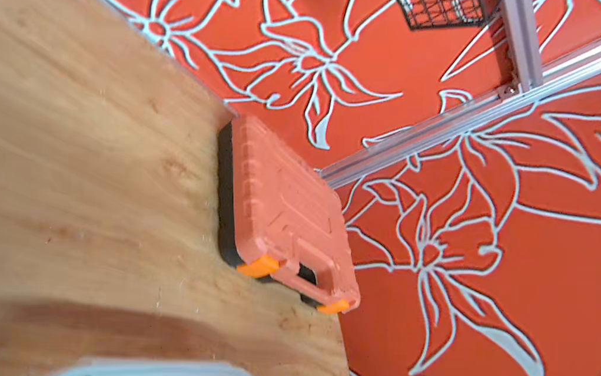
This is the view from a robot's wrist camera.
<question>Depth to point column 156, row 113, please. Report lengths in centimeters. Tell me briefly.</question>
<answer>The distance between the lens and point column 156, row 113 is 42.5 centimeters.</answer>
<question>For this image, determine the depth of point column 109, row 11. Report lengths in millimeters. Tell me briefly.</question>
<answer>The depth of point column 109, row 11 is 412 millimeters.</answer>
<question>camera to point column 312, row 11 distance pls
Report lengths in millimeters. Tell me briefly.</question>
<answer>From the lens, point column 312, row 11 is about 526 millimeters away.</answer>
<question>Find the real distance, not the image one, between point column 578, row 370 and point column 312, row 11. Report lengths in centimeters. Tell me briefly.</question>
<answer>The real-world distance between point column 578, row 370 and point column 312, row 11 is approximately 54.8 centimeters.</answer>
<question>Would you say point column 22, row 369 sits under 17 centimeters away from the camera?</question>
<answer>Nope.</answer>
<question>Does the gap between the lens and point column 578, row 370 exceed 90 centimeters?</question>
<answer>Nope.</answer>
